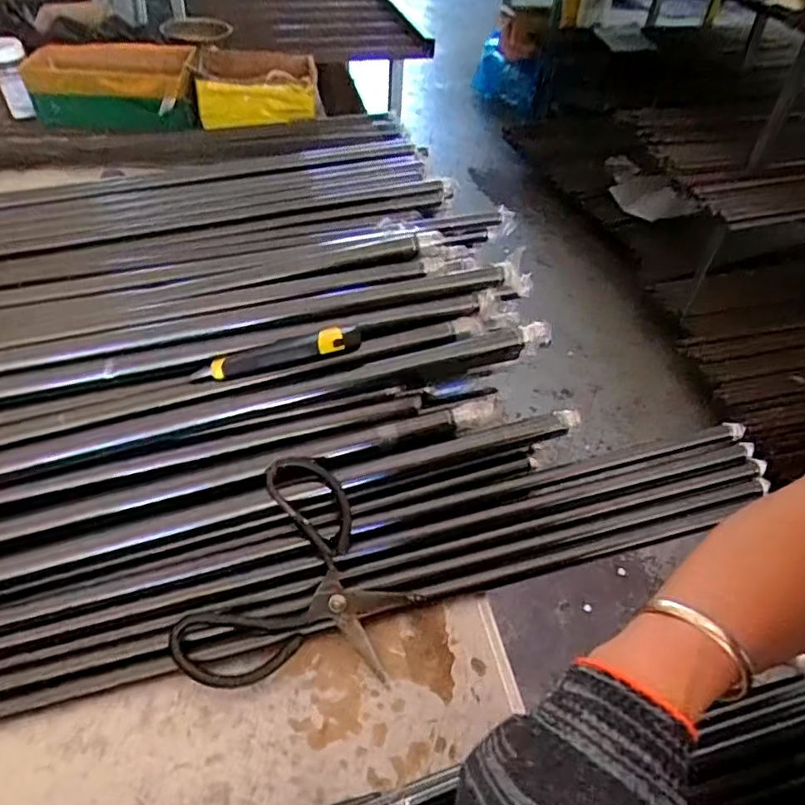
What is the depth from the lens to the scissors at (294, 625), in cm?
47.6
